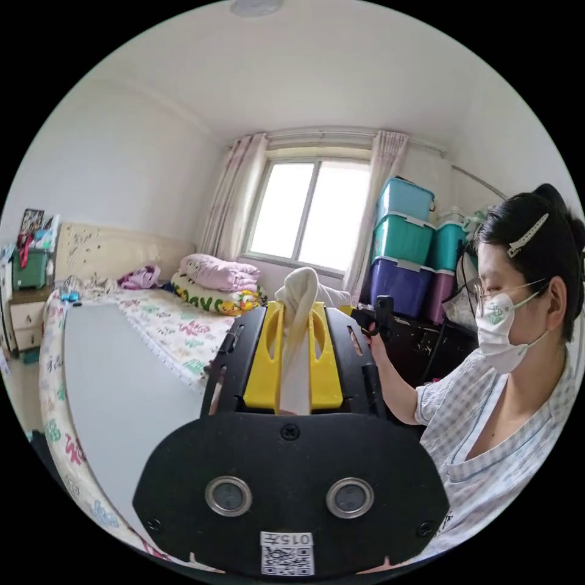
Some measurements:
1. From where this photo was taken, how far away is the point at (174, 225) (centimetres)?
Around 190.4 centimetres
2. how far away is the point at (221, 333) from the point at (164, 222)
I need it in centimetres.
Around 188.8 centimetres
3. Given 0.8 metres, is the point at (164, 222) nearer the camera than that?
No
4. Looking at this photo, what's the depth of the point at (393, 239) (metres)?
Around 1.006 metres
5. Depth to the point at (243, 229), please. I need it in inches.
Around 81.0 inches
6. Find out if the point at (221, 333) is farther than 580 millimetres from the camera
Yes
